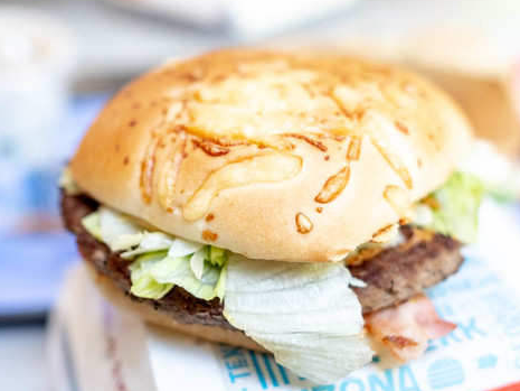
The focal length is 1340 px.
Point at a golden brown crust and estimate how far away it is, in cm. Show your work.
Location: (272, 150)
Edge pixels: (74, 157), (466, 143)
Size in the image = √((466 − 74)² + (157 − 143)²) = 392 px
Physical size ≈ 10.9 cm
Distance from the camera = focal length × physical size ÷ size in the image = 1340 × 10.9 ÷ 392 = 37.3 cm
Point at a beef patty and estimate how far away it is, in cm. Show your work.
Location: (366, 267)
Edge pixels: (81, 253), (453, 270)
Size in the image = √((453 − 81)² + (270 − 253)²) = 372 px
Physical size ≈ 10.5 cm
Distance from the camera = focal length × physical size ÷ size in the image = 1340 × 10.5 ÷ 372 = 37.8 cm
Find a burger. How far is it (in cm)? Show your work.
Location: (279, 204)
Edge pixels: (64, 180), (473, 224)
Size in the image = √((473 − 64)² + (224 − 180)²) = 411 px
Physical size ≈ 11.4 cm
Distance from the camera = focal length × physical size ÷ size in the image = 1340 × 11.4 ÷ 411 = 37.2 cm
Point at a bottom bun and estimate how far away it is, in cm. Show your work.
Location: (166, 318)
Edge pixels: (87, 269), (264, 350)
Size in the image = √((264 − 87)² + (350 − 269)²) = 195 px
Physical size ≈ 5.4 cm
Distance from the camera = focal length × physical size ÷ size in the image = 1340 × 5.4 ÷ 195 = 37.1 cm
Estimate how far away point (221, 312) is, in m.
0.36
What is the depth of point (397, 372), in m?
0.37
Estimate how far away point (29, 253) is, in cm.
49.9
